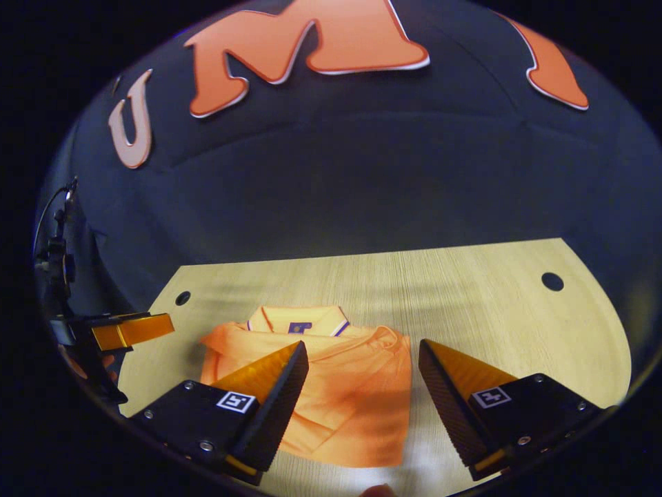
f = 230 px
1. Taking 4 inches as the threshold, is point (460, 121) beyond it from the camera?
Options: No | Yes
Yes
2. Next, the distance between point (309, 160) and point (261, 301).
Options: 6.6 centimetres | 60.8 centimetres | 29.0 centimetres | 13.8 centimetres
29.0 centimetres
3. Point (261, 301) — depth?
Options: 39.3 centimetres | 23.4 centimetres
39.3 centimetres
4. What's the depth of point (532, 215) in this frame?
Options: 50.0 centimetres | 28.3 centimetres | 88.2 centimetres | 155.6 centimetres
28.3 centimetres
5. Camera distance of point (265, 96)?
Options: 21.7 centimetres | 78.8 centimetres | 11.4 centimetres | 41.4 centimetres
21.7 centimetres
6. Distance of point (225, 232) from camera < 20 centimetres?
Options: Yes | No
No
